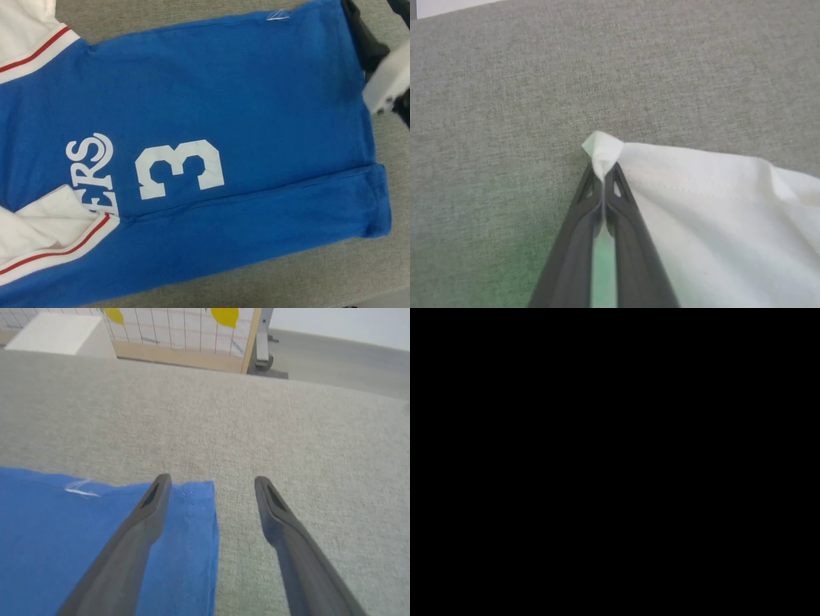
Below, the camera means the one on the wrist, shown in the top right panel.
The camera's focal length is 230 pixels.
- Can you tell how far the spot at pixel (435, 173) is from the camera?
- 3.3 inches.
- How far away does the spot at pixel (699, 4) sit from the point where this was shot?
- 4.0 inches.
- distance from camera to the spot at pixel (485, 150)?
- 3.4 inches.
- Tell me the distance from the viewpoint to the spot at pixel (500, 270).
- 3.2 inches.
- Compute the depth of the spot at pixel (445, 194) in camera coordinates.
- 3.3 inches.
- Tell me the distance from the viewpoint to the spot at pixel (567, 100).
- 3.6 inches.
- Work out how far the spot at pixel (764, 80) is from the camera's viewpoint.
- 3.8 inches.
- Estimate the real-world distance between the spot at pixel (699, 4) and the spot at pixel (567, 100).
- 2.8 inches.
